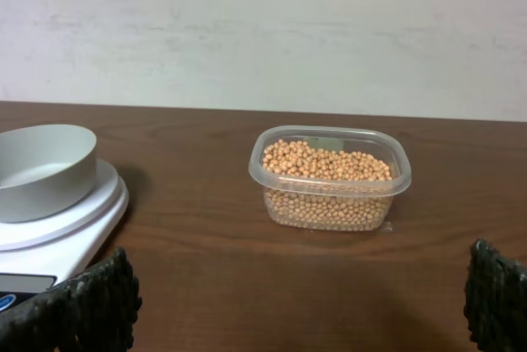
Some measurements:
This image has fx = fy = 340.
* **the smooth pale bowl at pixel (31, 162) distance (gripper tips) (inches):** 15
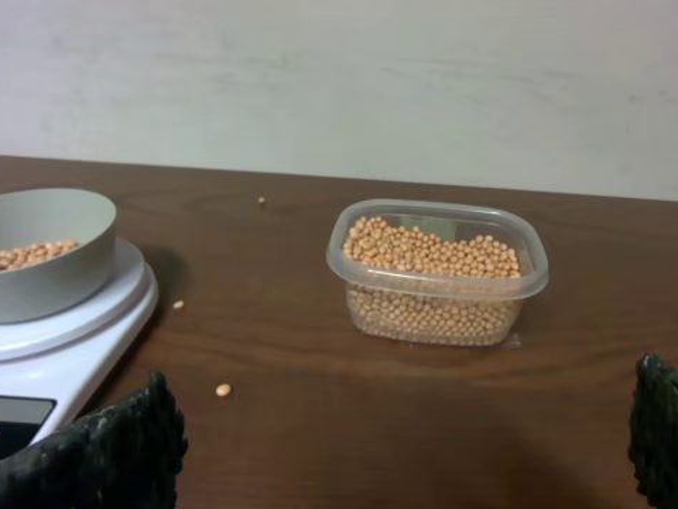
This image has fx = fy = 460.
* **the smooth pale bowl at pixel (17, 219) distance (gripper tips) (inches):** 15
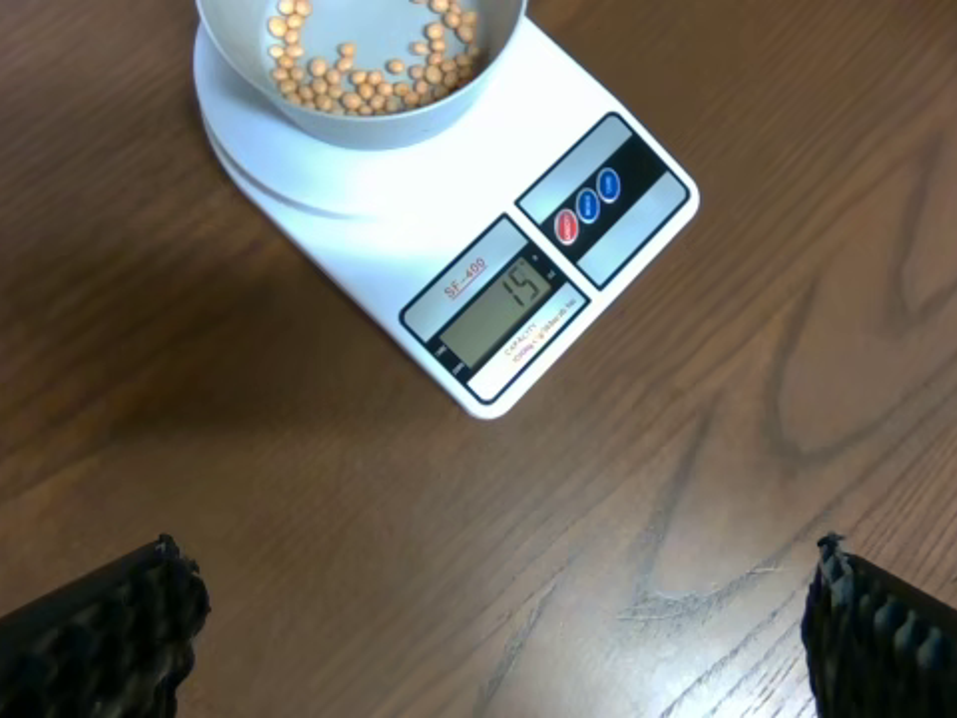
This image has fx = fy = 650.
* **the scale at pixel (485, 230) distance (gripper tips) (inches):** 8
